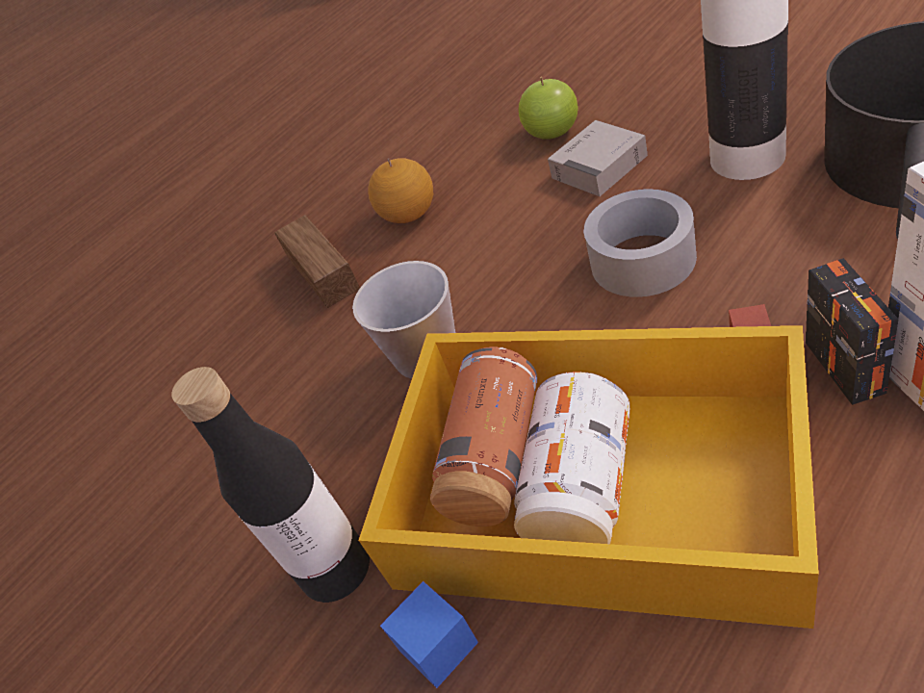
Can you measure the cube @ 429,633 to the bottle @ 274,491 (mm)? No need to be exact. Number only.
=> 142
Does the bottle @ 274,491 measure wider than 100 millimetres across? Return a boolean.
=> false
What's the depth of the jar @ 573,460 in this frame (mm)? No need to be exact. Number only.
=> 577
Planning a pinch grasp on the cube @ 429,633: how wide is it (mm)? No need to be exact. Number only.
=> 57
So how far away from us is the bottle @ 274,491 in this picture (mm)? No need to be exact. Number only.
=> 542
